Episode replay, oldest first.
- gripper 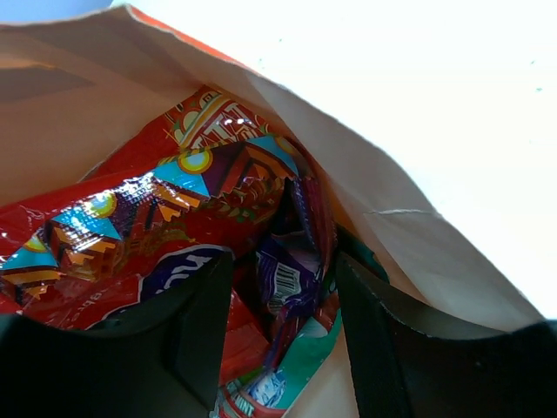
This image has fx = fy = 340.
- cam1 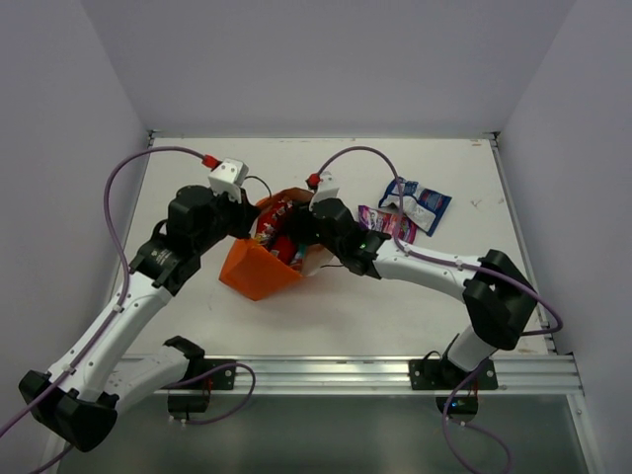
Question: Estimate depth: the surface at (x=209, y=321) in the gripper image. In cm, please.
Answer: 10.6

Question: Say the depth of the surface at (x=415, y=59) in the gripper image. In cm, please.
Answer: 32.2

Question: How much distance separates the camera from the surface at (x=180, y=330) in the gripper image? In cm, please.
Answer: 7.9

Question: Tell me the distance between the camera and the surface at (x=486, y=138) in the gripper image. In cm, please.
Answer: 28.2

